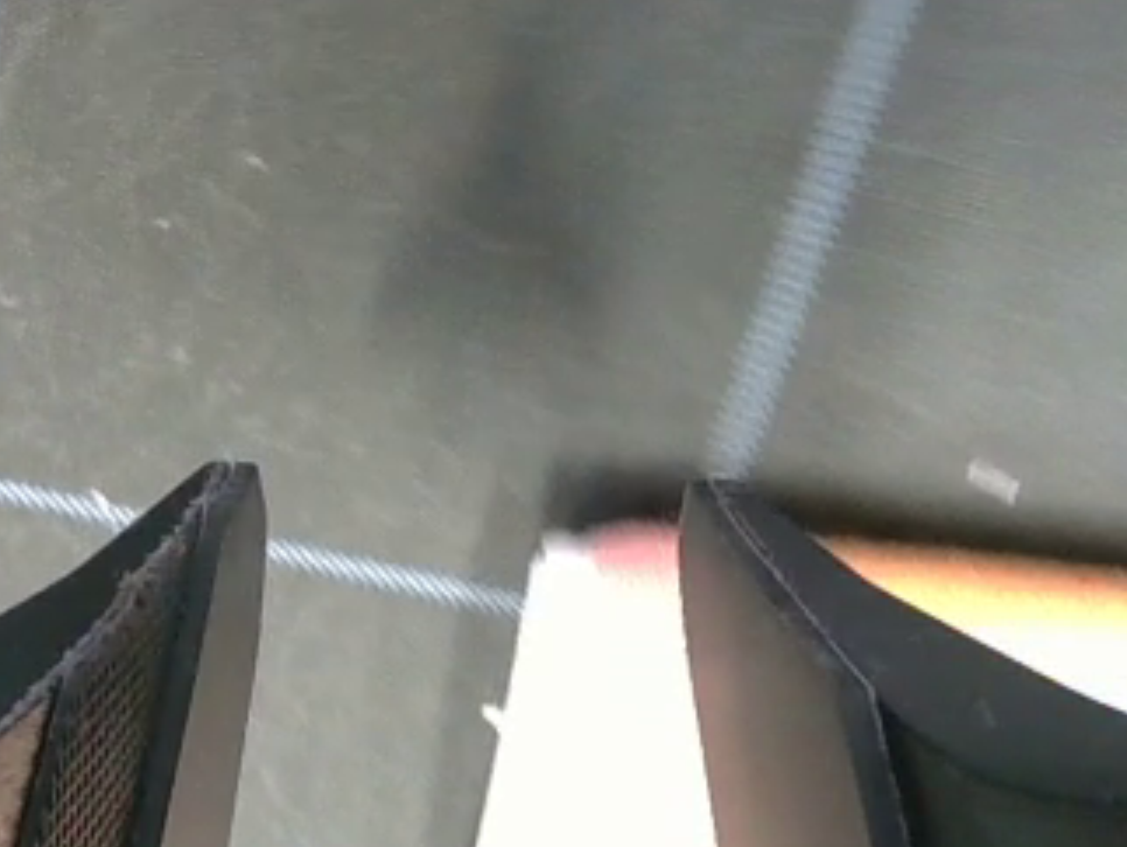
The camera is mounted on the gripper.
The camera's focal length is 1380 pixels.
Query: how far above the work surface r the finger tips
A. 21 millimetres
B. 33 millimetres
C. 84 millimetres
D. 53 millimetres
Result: B
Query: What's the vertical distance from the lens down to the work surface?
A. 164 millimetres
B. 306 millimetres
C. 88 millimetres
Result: A
